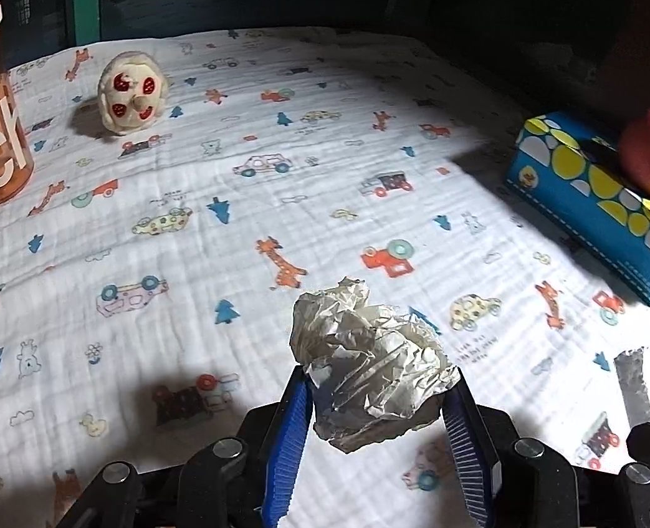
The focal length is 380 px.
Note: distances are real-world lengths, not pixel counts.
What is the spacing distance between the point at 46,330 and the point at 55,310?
17mm

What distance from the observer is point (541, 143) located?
320 millimetres

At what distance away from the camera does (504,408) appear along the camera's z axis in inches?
8.46

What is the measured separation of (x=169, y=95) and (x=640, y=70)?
0.592m

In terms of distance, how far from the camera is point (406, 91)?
0.512 metres

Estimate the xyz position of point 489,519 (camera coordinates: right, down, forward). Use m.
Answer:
(0.031, 0.051, 0.059)

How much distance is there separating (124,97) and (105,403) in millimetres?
288

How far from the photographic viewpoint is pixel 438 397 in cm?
10.4

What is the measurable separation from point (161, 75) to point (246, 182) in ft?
0.565

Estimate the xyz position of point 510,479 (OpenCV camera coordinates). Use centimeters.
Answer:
(3.8, 4.6, 6.5)

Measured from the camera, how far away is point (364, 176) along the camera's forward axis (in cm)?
35.7

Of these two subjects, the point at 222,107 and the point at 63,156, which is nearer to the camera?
the point at 63,156

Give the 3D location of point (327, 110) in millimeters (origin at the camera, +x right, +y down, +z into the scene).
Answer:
(-1, -186, 439)

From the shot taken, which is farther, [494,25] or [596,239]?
[494,25]

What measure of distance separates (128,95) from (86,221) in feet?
0.459

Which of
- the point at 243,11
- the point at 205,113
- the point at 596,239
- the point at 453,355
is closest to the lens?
the point at 453,355

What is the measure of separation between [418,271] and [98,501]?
261mm

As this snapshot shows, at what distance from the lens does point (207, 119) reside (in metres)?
0.397

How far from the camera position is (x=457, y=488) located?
17.9 centimetres

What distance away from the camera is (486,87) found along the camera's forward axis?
1.956ft

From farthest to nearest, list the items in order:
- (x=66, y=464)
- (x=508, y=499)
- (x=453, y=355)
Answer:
(x=453, y=355) > (x=66, y=464) > (x=508, y=499)

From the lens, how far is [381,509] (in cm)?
17.1

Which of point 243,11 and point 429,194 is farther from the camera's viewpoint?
point 243,11
